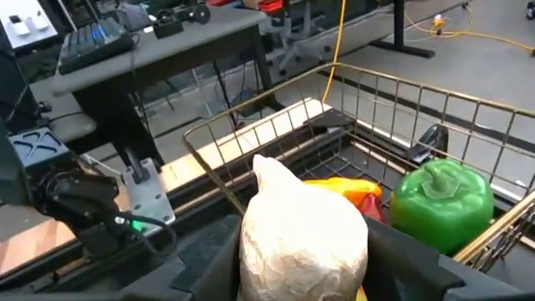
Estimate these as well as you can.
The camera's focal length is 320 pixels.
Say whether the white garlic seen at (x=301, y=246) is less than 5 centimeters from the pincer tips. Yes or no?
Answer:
Yes
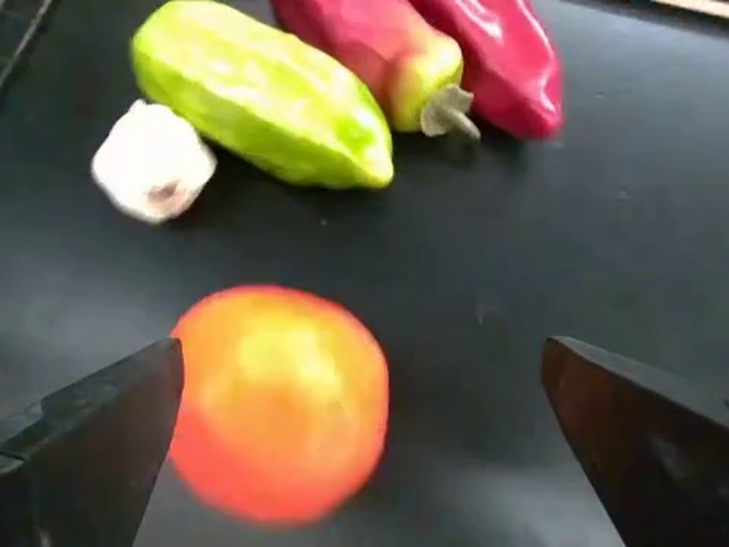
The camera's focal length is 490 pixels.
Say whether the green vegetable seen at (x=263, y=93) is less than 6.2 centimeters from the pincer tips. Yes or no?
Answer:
No
